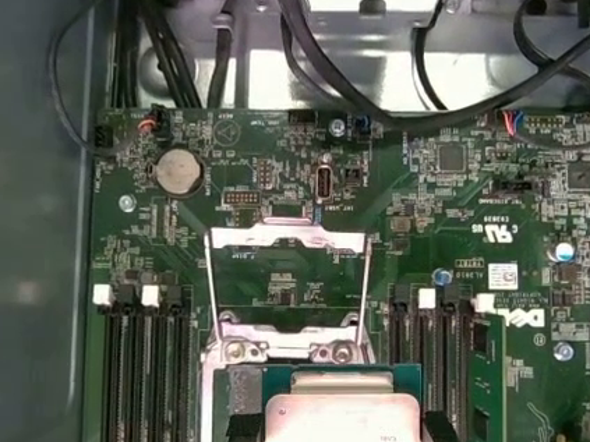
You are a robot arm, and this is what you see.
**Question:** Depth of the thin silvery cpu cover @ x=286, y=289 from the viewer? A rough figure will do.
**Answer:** 245 millimetres

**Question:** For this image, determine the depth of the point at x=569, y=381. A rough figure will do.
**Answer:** 239 millimetres

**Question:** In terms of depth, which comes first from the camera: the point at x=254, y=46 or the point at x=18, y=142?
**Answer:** the point at x=18, y=142

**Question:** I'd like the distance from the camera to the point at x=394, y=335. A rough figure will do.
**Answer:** 240 millimetres

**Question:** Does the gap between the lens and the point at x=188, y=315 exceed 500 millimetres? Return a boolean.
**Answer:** false

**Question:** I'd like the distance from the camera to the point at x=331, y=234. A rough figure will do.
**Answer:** 239 millimetres

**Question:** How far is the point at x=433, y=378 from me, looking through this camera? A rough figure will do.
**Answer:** 238 millimetres

